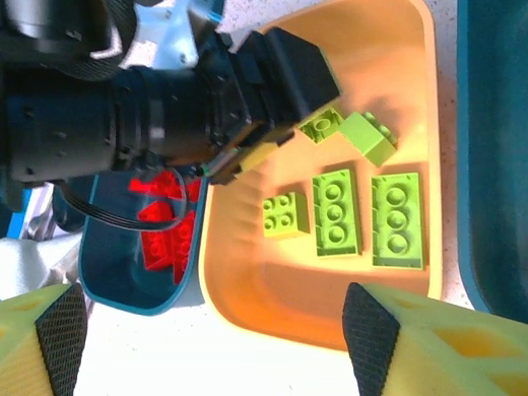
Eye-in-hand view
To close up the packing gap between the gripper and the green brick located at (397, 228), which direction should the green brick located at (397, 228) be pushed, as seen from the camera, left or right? left
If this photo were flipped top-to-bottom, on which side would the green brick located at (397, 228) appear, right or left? right
